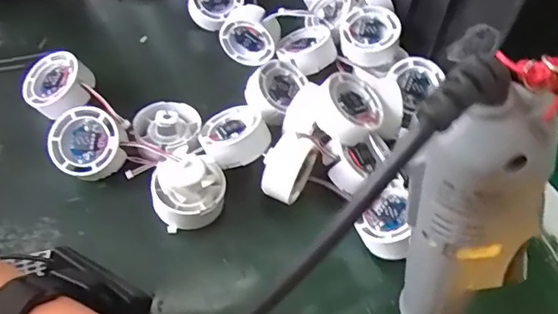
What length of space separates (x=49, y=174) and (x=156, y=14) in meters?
0.240

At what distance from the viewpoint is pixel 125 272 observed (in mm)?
376

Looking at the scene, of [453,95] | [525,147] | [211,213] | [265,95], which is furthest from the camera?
[265,95]

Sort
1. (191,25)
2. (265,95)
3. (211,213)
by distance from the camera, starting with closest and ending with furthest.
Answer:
(211,213), (265,95), (191,25)

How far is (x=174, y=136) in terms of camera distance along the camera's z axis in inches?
16.86

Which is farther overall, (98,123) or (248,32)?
(248,32)

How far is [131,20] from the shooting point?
0.592 meters

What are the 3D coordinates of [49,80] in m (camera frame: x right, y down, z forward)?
(-0.197, -0.066, 0.449)

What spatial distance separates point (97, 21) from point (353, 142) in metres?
0.355

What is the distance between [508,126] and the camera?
0.138 metres

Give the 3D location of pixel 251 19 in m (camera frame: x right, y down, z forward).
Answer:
(-0.026, -0.128, 0.485)

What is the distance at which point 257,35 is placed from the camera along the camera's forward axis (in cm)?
49.3

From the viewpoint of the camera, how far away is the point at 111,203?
1.338 feet

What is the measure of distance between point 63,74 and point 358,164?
260mm

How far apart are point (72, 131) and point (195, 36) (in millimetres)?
201

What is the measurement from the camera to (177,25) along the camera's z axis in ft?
1.864

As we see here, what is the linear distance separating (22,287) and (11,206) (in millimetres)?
138

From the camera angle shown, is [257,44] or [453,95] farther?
[257,44]

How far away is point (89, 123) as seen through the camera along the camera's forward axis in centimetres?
40.8

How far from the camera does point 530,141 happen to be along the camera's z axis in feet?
0.457

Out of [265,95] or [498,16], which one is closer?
[498,16]

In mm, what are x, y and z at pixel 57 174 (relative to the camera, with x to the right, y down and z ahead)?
(-176, 14, 415)

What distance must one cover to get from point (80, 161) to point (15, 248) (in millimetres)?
77
